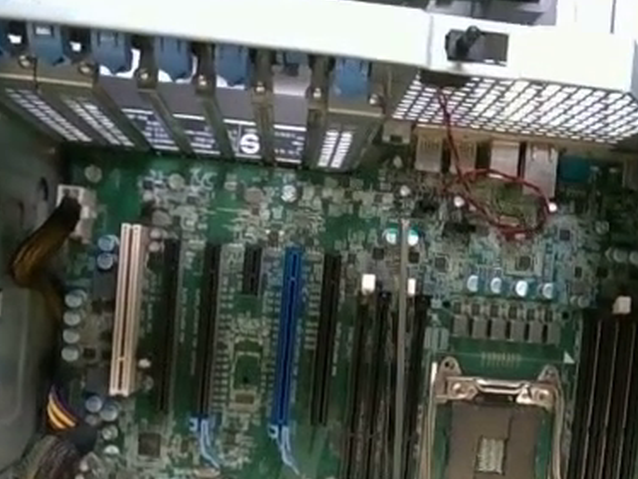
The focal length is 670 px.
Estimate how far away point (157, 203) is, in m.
0.346
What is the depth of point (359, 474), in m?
0.359
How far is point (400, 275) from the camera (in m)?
0.349
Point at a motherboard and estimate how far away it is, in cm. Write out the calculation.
Position in the image: (299, 350)
Endpoints: (60, 376), (574, 378)
Size in the image = sqrt((574 - 60)**2 + (378 - 376)**2) = 514 px
True size ~ 27.3 cm
Distance from the camera = focal length * true size / size in the image = 670 * 27.3 / 514 = 35.6 cm
